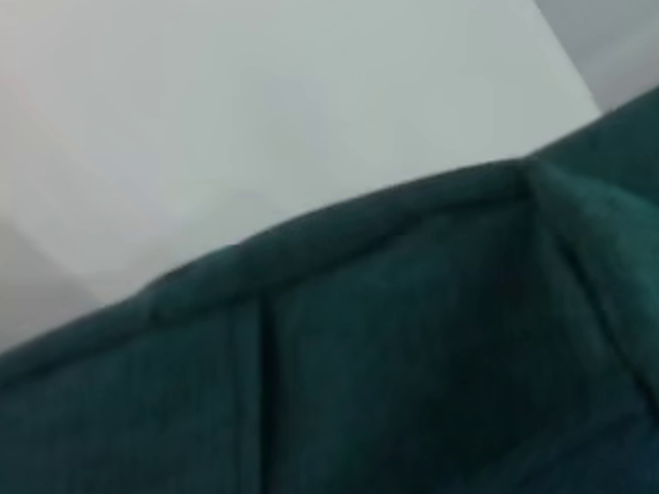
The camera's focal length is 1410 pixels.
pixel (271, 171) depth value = 50.0 centimetres
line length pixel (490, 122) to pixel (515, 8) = 14.2 centimetres
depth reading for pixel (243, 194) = 47.9 centimetres
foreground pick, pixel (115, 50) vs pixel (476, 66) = pixel (115, 50)
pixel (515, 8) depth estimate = 80.4 centimetres
